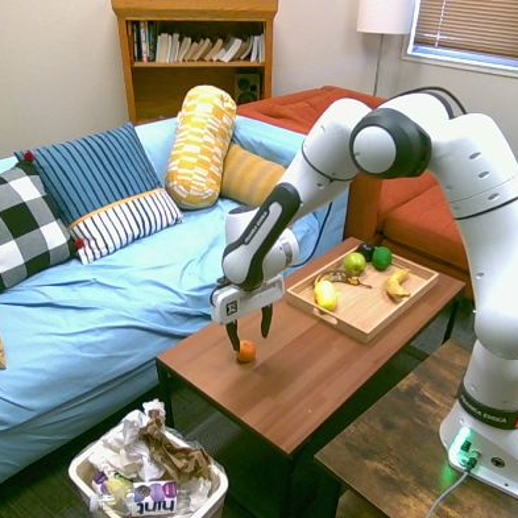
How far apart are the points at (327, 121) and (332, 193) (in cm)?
12.7
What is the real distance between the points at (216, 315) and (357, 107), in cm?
55.0
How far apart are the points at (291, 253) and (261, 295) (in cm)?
18.5
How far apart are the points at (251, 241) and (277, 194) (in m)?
0.11
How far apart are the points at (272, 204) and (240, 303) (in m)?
0.33
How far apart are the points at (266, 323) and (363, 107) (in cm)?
60.2
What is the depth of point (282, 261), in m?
1.09
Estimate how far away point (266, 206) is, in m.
0.96
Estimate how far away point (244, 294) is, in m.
1.22
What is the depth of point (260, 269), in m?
1.03
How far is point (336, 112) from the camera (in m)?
0.86
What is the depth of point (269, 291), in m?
1.27
